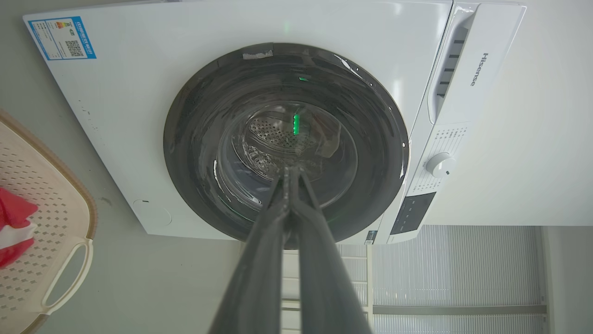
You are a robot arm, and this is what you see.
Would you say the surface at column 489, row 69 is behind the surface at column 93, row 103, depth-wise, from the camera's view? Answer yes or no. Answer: no
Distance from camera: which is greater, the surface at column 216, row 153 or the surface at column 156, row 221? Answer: surface at column 156, row 221
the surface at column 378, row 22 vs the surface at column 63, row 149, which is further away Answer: surface at column 63, row 149
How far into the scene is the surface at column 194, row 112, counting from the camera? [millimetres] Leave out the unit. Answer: 413
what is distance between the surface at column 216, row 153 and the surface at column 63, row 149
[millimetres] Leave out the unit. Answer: 347
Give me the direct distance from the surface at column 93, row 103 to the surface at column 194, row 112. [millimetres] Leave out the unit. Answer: 251
